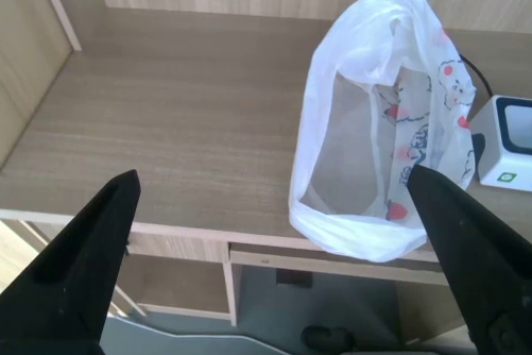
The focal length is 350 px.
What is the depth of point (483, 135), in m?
0.469
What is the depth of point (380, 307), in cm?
106.4
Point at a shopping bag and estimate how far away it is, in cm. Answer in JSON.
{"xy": [379, 123], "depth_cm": 51.2}
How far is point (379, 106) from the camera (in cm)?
52.7
